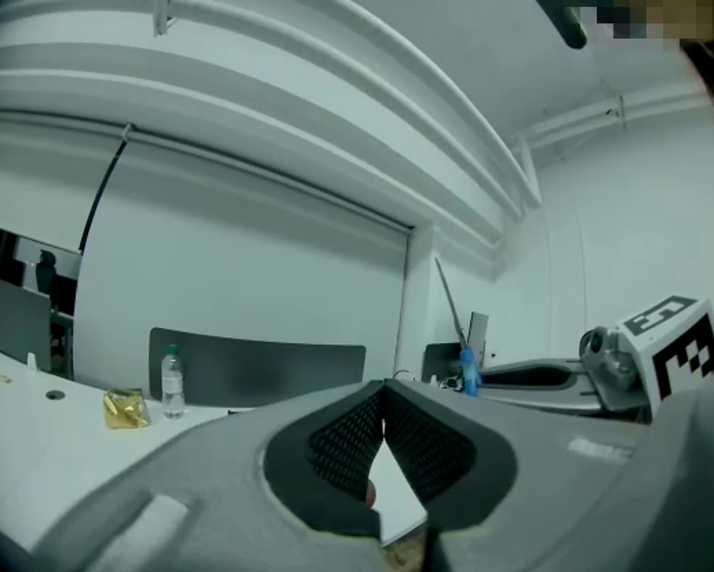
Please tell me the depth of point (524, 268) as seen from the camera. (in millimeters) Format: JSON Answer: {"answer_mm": 1600}
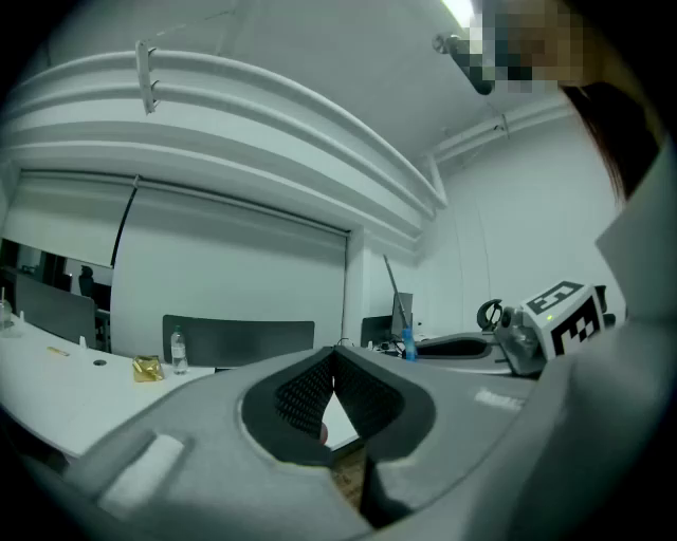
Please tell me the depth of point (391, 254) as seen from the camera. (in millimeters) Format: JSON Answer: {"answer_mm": 1678}
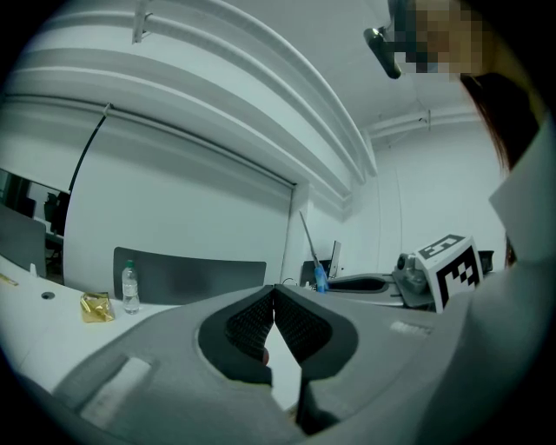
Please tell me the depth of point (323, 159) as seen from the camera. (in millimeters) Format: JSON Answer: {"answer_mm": 1358}
